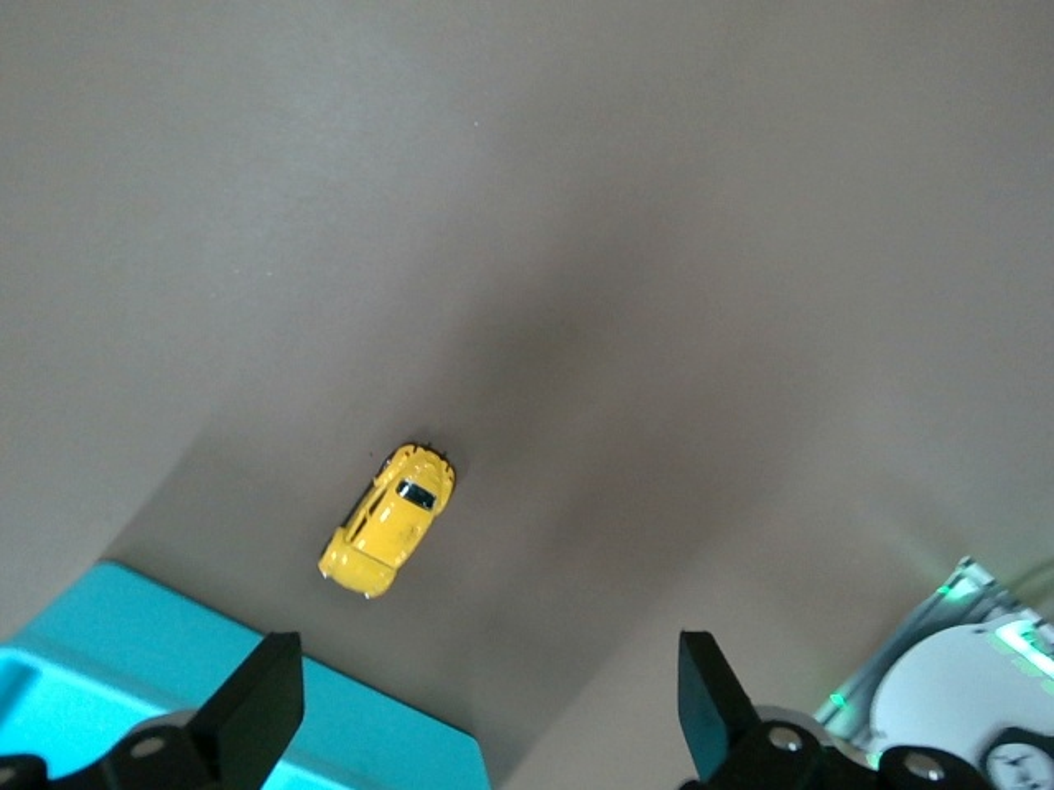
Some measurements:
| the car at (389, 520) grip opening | 4.8 cm. |
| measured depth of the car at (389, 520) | 38.8 cm. |
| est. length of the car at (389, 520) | 10.5 cm. |
